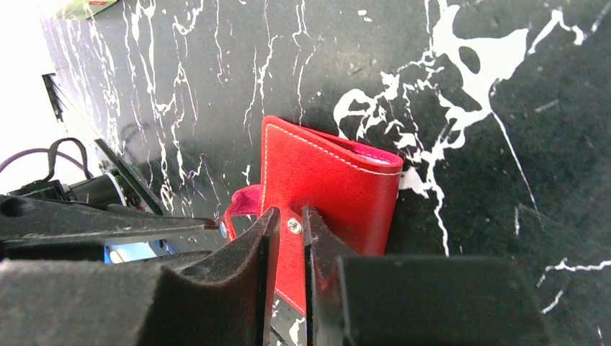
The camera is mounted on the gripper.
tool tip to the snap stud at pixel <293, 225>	0.010 m
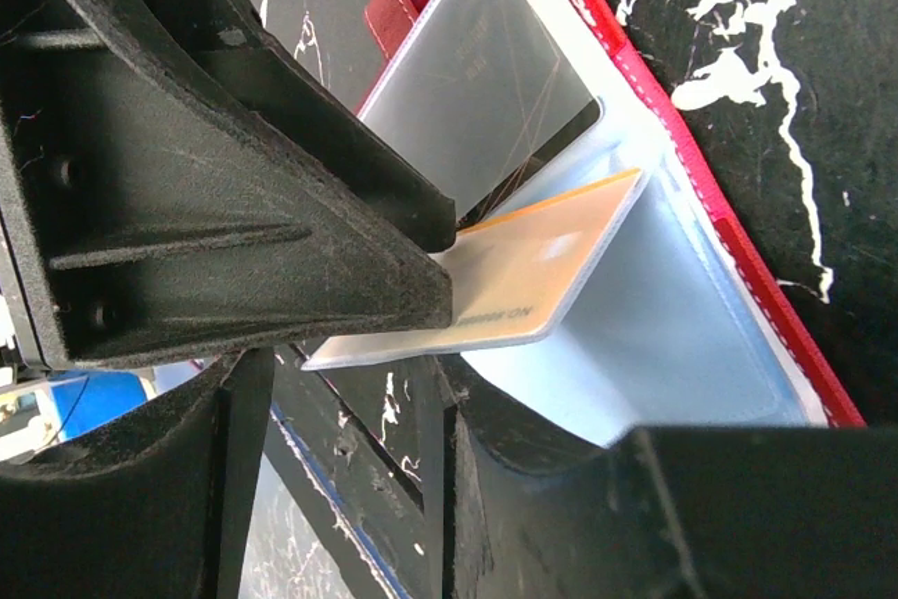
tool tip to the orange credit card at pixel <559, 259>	0.059 m
